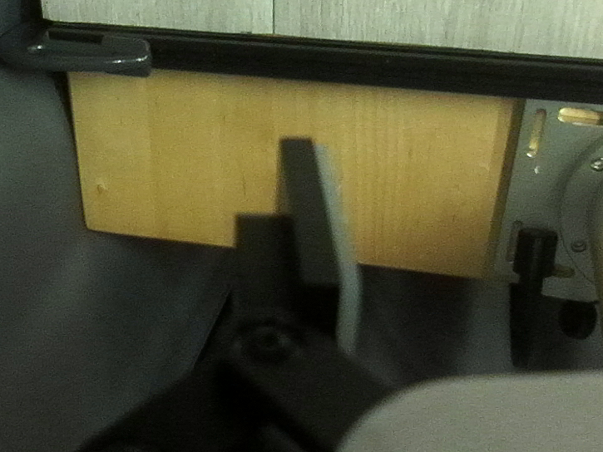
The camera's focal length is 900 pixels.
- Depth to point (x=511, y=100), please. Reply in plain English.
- Somewhere near 52.2 centimetres.
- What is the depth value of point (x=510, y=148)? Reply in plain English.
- I'd say 53.6 centimetres.
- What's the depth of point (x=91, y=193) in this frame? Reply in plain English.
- Around 61.4 centimetres.
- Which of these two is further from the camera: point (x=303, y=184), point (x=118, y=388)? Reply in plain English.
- Point (x=118, y=388) is the more distant one.
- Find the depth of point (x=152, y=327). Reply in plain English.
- Around 73.3 centimetres.
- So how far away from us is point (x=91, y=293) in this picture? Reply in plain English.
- It's roughly 63.9 centimetres from the lens.
